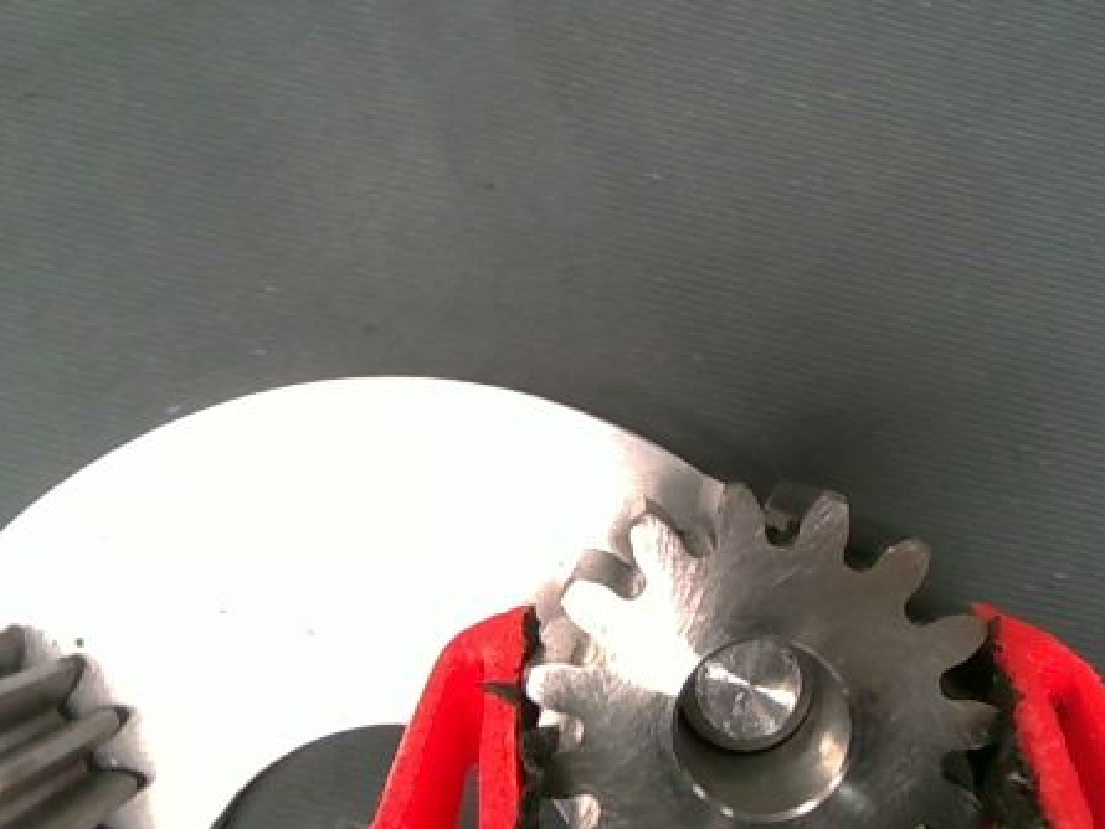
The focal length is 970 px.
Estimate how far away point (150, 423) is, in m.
0.13
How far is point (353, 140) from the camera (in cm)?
13.4
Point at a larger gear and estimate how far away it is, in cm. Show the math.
Location: (763, 728)
Edge pixels: (559, 749), (966, 699)
Size in pixels = sqrt((966 - 559)**2 + (749 - 699)**2) = 410 px
Actual size ~ 3.5 cm
Depth = focal length * actual size / size in pixels = 970 * 3.5 / 410 = 8.3 cm
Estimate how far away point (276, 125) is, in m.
0.13
